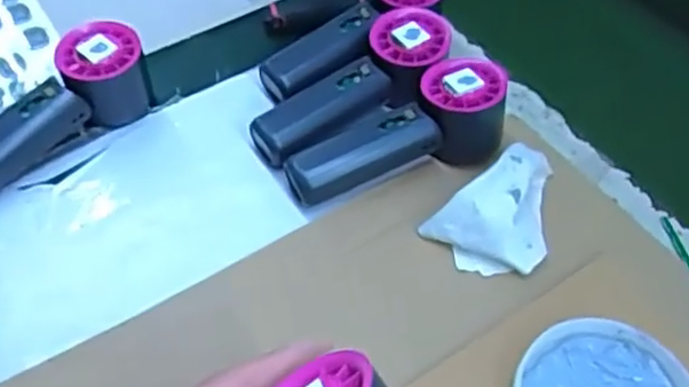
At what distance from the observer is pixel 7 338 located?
410mm

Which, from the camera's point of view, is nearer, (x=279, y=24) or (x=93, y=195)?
(x=93, y=195)

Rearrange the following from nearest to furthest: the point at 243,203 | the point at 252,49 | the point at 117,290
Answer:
the point at 117,290
the point at 243,203
the point at 252,49

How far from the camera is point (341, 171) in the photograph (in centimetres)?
46.8

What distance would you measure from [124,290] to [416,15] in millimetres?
280

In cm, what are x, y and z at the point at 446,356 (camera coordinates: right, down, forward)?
(5.9, 9.4, 41.4)

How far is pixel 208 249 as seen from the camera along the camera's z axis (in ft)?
1.483

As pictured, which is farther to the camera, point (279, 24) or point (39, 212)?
point (279, 24)

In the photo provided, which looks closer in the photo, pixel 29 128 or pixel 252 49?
pixel 29 128

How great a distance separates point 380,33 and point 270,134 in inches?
4.34

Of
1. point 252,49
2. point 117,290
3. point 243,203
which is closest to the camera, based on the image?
point 117,290

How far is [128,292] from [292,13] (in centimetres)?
27.6

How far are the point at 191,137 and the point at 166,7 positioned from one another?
147mm

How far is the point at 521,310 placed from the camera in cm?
43.3

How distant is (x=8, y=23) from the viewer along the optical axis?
58.1 centimetres

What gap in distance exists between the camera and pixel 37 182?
48.0 centimetres

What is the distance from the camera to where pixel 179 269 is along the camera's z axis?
17.39 inches

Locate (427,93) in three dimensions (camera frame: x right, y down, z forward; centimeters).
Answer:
(5.6, -6.7, 48.1)

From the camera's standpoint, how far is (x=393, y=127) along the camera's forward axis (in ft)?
1.562

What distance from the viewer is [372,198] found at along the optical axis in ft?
1.576

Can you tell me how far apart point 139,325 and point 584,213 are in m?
0.298

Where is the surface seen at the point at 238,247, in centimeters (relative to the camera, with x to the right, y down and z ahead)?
(-6.7, 3.4, 45.1)

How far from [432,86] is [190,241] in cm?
19.0
